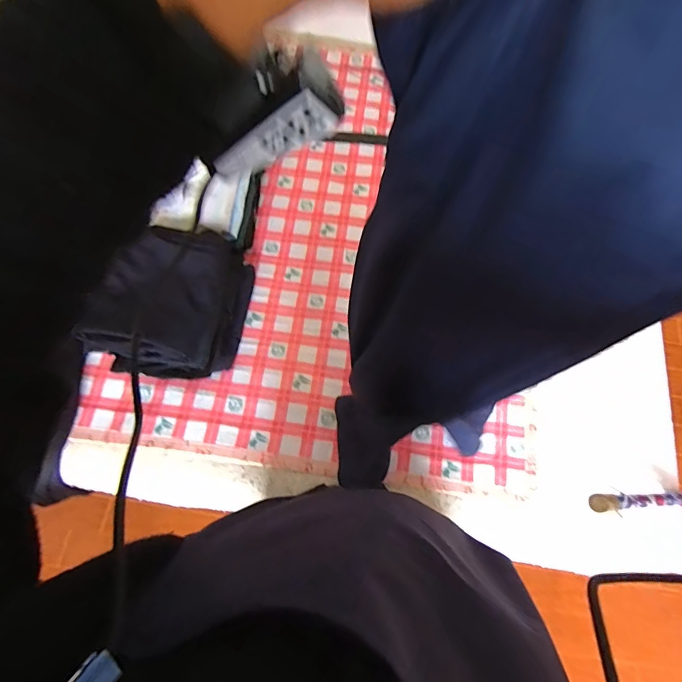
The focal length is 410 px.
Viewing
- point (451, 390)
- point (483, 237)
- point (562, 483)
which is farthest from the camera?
point (562, 483)

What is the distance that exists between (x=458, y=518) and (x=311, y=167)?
91.0 cm

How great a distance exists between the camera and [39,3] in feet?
0.530

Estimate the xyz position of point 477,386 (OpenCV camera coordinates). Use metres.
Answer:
(0.153, 0.051, 0.458)

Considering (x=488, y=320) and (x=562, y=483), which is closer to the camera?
(x=488, y=320)

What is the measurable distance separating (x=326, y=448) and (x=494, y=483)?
0.343 m

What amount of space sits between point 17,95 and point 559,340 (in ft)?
1.300

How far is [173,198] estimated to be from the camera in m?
0.863

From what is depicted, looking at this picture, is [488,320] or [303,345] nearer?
[488,320]

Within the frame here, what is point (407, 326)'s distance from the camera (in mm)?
412

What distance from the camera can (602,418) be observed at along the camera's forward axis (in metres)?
0.883

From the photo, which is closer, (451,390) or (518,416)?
(451,390)

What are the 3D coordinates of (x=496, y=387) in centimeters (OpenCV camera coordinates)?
(17.0, 5.1, 44.7)

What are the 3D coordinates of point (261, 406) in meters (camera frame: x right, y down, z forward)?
(-0.168, 0.138, 0.863)

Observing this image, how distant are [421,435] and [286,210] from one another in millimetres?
635

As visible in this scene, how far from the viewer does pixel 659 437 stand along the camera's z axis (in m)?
0.882

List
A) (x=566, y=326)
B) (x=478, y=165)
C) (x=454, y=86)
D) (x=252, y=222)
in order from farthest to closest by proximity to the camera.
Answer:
(x=252, y=222), (x=566, y=326), (x=478, y=165), (x=454, y=86)

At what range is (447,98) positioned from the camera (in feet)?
0.699

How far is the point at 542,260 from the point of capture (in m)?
0.275

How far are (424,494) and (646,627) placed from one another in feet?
3.154

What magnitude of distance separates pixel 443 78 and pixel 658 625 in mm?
1591

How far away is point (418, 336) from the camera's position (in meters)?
0.420

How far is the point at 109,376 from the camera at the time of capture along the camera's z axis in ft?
2.867
